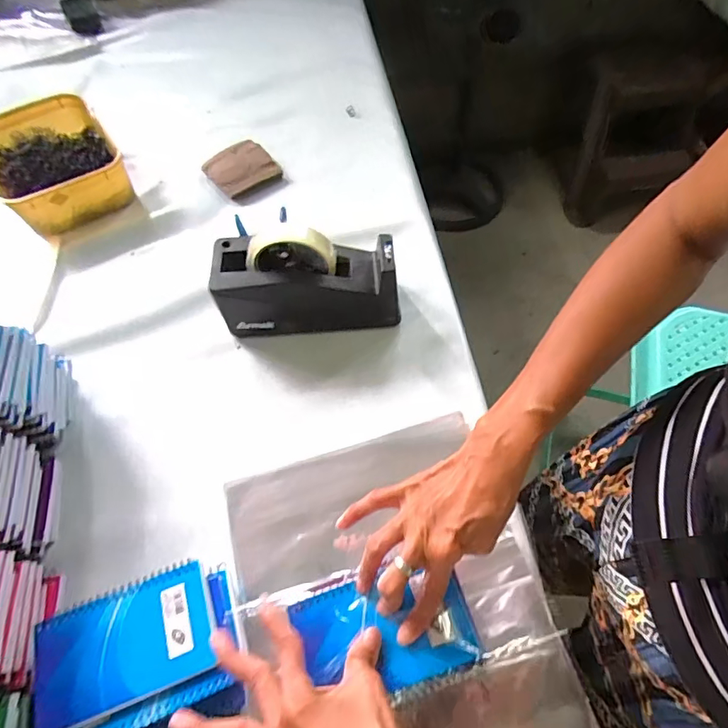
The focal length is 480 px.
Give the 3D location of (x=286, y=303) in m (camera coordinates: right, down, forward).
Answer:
(-0.085, -0.067, 0.528)

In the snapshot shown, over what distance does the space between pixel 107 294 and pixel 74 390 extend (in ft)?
0.46

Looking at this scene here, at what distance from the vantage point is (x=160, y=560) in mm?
460

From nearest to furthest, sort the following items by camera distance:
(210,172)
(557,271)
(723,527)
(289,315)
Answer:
(723,527)
(289,315)
(210,172)
(557,271)

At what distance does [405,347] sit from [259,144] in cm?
42.2

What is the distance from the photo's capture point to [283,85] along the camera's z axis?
2.716 ft

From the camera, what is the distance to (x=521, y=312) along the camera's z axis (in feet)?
5.43

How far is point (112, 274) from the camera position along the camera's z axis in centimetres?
64.3

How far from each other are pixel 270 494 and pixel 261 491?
0.034ft

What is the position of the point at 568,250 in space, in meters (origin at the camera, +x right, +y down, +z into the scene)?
(0.796, -0.443, 1.822)

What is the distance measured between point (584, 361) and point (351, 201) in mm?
458

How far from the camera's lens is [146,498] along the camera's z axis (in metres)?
0.49

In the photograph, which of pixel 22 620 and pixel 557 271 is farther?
pixel 557 271

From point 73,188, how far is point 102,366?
256 mm

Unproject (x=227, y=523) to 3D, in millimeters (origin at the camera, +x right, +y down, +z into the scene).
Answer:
(-132, 156, 473)

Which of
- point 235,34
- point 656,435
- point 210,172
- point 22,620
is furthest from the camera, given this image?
point 235,34

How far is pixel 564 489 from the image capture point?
21.77 inches

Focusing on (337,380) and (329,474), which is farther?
(337,380)

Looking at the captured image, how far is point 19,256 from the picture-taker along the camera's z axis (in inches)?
27.12

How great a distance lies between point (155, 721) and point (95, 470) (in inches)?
9.36

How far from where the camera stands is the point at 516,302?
169.7 cm

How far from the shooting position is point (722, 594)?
266mm

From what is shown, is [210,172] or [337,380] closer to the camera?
[337,380]
